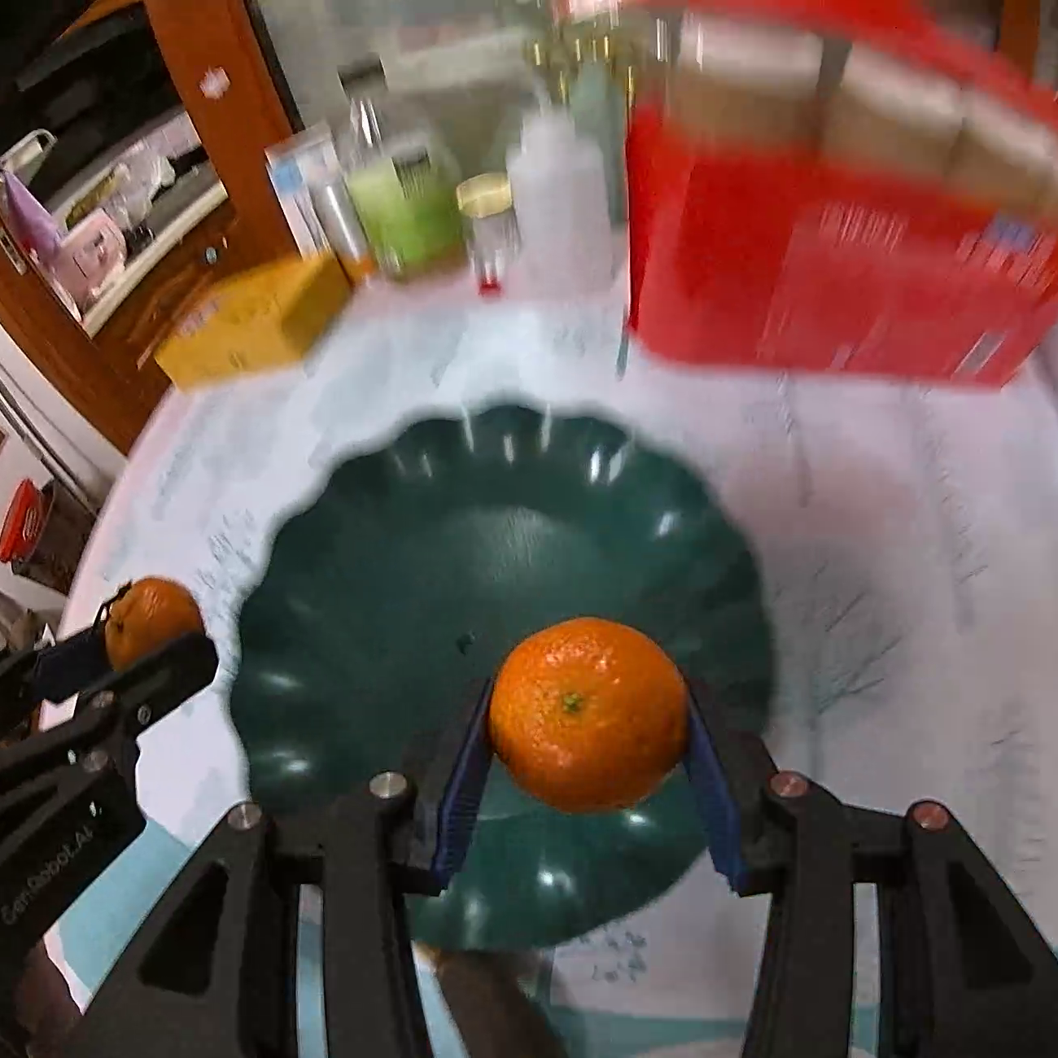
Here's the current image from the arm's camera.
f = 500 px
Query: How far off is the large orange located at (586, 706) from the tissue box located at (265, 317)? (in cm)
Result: Best guess: 36.9 cm.
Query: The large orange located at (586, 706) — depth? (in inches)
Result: It's roughly 3.9 in from the lens.
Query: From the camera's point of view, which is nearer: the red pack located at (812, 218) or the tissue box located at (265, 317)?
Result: The red pack is closer.
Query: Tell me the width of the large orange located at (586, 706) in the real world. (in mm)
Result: Best guess: 44 mm.
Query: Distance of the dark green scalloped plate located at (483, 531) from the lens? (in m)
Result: It's 0.229 m away.
